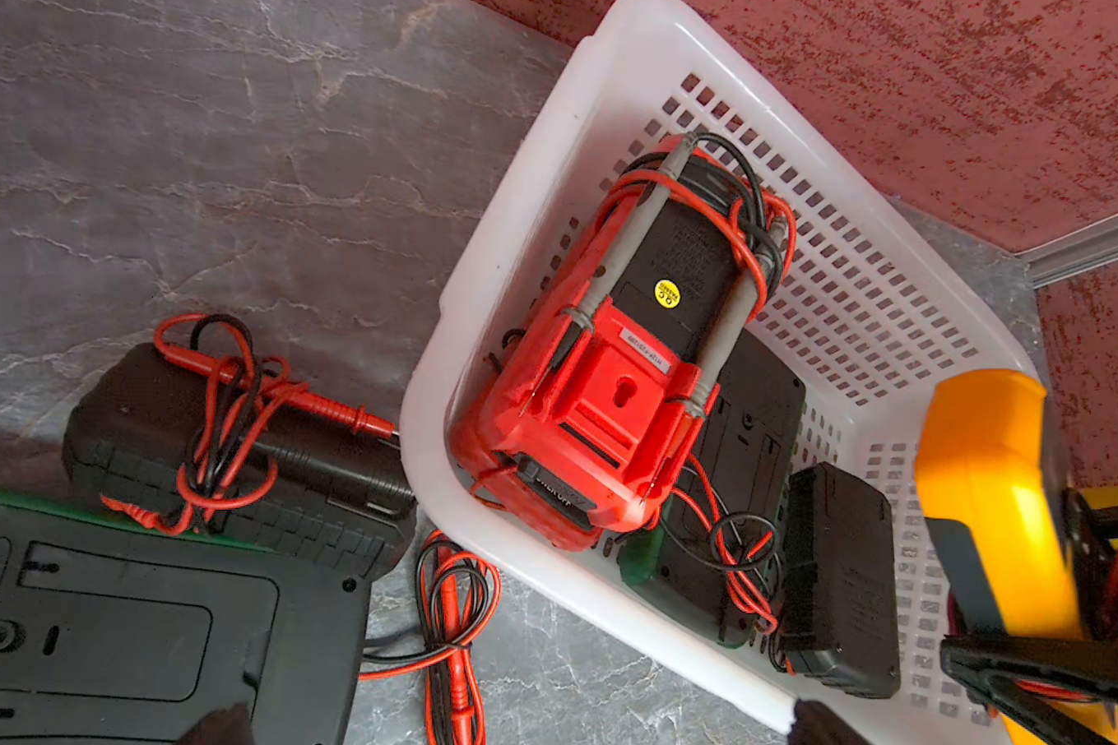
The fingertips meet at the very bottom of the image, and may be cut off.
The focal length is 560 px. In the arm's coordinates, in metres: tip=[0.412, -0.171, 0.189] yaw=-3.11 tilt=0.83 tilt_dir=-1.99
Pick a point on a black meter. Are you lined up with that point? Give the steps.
Black meter: at (328, 463)
Going straight down, the gripper lands at: (364, 642)
Error right in the image ≈ -0.022 m
Error up in the image ≈ 0.061 m
Image right, in the arm's axes = (cos(yaw), sin(yaw)) = (cos(-3.11), sin(-3.11)) = (-1.000, -0.032)
Image up, in the arm's axes = (-sin(yaw), cos(yaw)) = (0.032, -1.000)
Move = error right × image right + error up × image up = -0.022 × (-1.000, -0.032) + 0.061 × (0.032, -1.000) = (0.024, -0.060) m
Target = tip + move = (0.412, -0.171) + (0.024, -0.060) = (0.436, -0.231) m
Distance to move = √(0.024² + (-0.060)²) = 0.065 m
Lined up (within 0.02 m)? 0.065 ≥ 0.02, so no
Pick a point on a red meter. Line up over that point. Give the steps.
Red meter: at (594, 407)
Going straight down, the gripper lands at: (364, 642)
Error right in the image ≈ 0.068 m
Error up in the image ≈ 0.082 m
Image right, in the arm's axes = (cos(yaw), sin(yaw)) = (cos(-3.11), sin(-3.11)) = (-1.000, -0.032)
Image up, in the arm's axes = (-sin(yaw), cos(yaw)) = (0.032, -1.000)
Move = error right × image right + error up × image up = 0.068 × (-1.000, -0.032) + 0.082 × (0.032, -1.000) = (-0.065, -0.084) m
Target = tip + move = (0.412, -0.171) + (-0.065, -0.084) = (0.347, -0.255) m
Distance to move = √((-0.065)² + (-0.084)²) = 0.106 m
Lined up before the move (within 0.02 m)? 0.106 ≥ 0.02, so no
